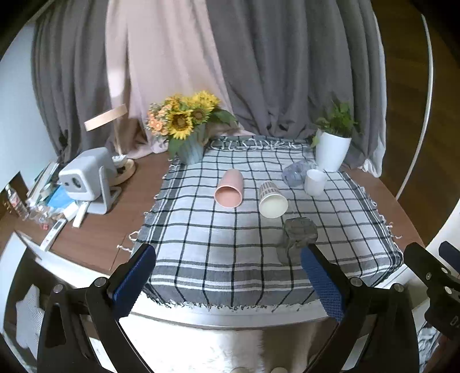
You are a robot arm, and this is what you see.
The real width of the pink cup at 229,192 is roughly 6.8 cm.
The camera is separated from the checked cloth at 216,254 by 37.4 cm.
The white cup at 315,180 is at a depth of 46.7 cm.
